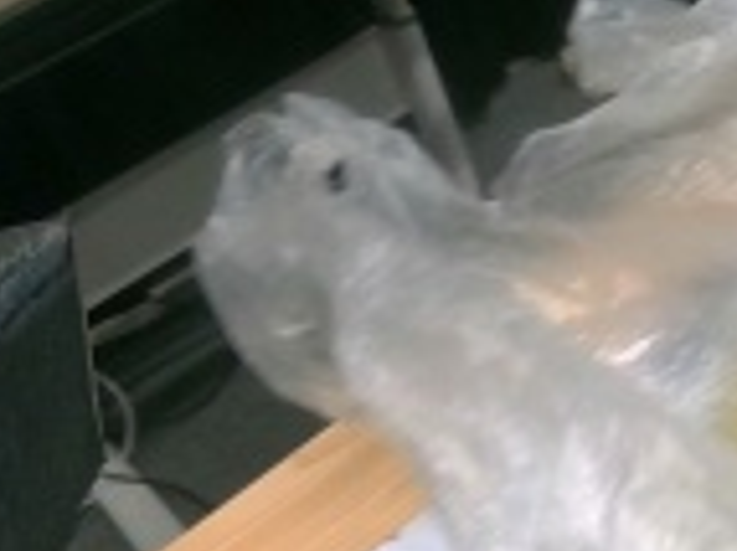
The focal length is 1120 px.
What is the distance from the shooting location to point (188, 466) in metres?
1.639

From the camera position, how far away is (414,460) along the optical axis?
219 mm

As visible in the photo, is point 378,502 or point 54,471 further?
point 378,502

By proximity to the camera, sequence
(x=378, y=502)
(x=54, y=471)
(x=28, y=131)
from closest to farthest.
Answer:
(x=54, y=471) < (x=378, y=502) < (x=28, y=131)

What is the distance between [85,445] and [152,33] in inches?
63.77

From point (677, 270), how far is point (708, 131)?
1.57 inches

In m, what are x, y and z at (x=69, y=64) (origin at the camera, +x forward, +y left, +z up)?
(1.590, 0.407, 0.287)

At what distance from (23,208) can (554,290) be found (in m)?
1.377

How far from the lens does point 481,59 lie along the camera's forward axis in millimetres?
2139

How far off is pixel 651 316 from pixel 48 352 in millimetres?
244

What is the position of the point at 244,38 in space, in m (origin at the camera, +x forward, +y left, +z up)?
(1.740, 0.184, 0.354)

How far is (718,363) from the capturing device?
303 mm

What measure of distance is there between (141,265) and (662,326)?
1.456 metres

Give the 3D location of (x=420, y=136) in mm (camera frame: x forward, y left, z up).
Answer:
(1842, -86, 223)

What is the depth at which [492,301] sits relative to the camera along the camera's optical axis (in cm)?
23.4

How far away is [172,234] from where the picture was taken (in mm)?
1718

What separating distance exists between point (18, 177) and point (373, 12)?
588 millimetres

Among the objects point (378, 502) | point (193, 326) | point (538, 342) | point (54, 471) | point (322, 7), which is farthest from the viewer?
point (193, 326)

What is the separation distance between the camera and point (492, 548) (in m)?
0.202

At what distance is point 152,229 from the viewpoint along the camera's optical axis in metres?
1.695

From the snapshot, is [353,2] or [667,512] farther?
[353,2]

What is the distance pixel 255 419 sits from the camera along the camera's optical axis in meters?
1.684

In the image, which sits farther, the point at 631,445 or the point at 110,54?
the point at 110,54
